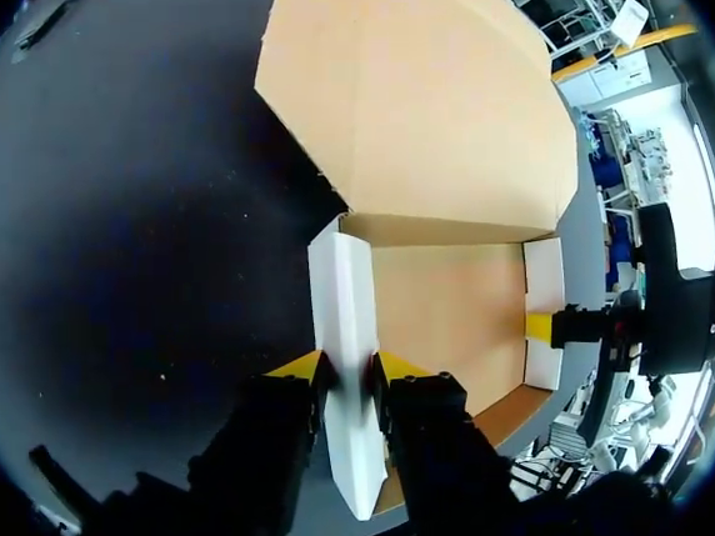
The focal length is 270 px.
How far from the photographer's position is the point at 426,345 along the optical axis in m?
0.14

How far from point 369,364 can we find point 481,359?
0.360 feet

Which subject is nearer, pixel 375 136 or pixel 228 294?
pixel 375 136

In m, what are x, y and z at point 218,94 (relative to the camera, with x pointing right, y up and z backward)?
(-0.073, 0.090, -0.102)

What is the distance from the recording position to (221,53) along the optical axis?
10.0 cm

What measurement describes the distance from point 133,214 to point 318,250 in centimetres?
8.9

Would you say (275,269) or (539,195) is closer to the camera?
(275,269)

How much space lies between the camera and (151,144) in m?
0.09

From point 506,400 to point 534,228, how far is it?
0.14 meters

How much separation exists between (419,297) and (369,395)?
6.1 cm

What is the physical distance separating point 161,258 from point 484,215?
0.499 feet

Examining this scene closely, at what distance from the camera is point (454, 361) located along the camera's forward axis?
0.511 ft

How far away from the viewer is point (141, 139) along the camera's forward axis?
3.34 inches

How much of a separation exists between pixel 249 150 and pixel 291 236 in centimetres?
4.8

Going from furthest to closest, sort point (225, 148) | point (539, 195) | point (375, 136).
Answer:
point (539, 195)
point (225, 148)
point (375, 136)

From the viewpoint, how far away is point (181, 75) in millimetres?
91

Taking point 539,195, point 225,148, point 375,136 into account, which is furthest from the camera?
point 539,195

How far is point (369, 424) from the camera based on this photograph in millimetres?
103

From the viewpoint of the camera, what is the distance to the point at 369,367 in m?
0.10

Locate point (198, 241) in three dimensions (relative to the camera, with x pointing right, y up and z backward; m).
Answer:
(-0.069, 0.011, -0.100)

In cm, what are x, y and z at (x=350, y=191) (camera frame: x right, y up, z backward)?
(-0.2, 2.6, -8.7)

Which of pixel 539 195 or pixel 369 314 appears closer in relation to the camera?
pixel 369 314

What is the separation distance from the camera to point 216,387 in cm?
10.0
